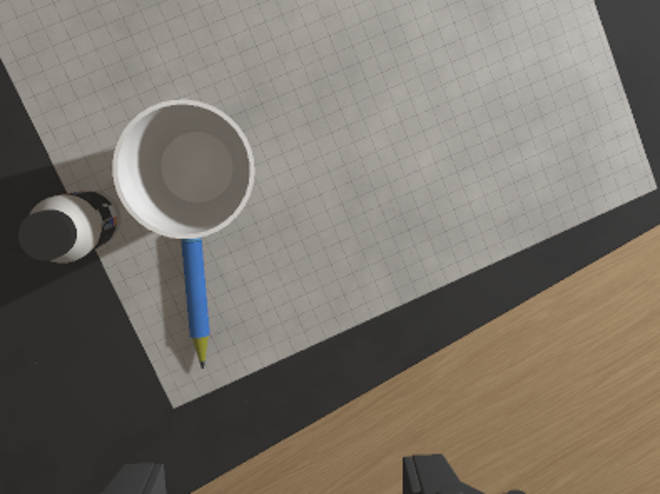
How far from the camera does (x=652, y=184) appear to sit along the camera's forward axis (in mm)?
526

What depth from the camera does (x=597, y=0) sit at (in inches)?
19.54

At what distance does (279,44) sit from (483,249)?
0.237 m

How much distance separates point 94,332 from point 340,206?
21.9 centimetres

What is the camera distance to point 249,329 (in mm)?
499

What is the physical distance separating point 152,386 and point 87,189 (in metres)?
0.165

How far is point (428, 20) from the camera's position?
18.92 inches

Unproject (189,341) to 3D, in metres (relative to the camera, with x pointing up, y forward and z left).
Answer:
(-0.076, 0.494, 0.113)

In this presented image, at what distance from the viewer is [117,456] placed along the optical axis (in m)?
0.500

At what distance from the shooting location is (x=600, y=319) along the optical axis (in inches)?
47.85

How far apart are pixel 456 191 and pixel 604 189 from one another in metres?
0.130

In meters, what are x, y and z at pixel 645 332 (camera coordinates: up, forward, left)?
(-0.172, 1.232, -0.632)

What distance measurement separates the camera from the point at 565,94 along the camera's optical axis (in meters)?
0.504

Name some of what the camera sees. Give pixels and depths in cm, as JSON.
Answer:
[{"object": "cup", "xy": [182, 169], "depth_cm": 46.9}, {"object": "marker", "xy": [196, 294], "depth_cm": 47.3}, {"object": "bottle", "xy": [69, 226], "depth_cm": 36.5}]

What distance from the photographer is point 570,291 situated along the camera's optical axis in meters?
1.198
